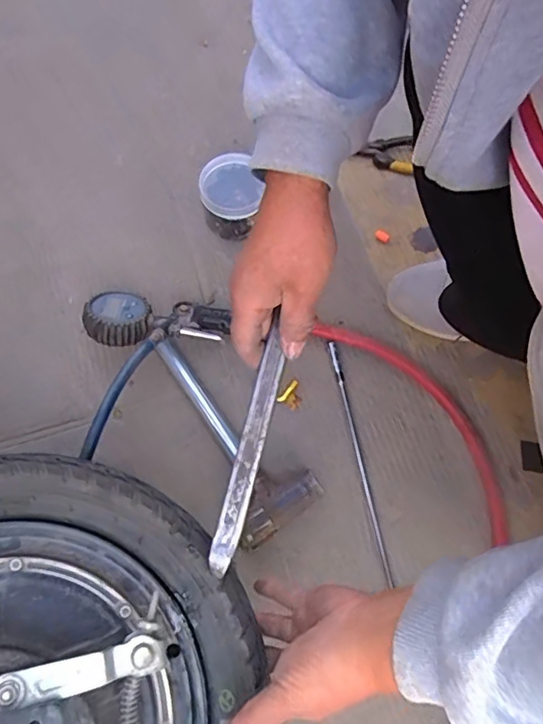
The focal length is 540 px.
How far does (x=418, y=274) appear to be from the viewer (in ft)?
2.107

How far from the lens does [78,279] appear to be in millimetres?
640

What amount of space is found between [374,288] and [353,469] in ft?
0.697

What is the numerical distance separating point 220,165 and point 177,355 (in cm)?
24.0

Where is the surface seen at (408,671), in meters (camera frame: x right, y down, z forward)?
(0.076, 0.173, 0.309)

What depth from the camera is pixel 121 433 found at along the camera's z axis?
1.903ft

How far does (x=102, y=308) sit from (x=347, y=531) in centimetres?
34.5

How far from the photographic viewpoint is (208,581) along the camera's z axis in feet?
1.262

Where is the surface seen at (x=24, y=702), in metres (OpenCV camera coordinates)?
(-0.137, 0.189, 0.297)

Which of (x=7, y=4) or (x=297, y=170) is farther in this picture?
(x=7, y=4)

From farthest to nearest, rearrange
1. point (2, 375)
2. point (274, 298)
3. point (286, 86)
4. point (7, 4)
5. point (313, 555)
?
1. point (7, 4)
2. point (2, 375)
3. point (313, 555)
4. point (274, 298)
5. point (286, 86)

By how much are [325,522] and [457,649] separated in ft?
0.936

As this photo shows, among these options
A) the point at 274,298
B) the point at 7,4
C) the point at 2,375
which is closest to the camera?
the point at 274,298

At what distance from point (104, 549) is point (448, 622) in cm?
23.3

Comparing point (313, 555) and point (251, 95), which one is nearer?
point (251, 95)

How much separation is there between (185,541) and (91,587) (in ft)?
0.230

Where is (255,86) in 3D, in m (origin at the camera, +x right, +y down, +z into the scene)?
(-0.011, -0.178, 0.342)

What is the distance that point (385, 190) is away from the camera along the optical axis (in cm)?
70.3

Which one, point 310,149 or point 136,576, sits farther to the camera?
point 136,576

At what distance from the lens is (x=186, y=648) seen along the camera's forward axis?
379 mm

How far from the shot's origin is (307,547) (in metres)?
0.549

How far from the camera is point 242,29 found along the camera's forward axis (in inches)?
31.69

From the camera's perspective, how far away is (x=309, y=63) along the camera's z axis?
0.323 m
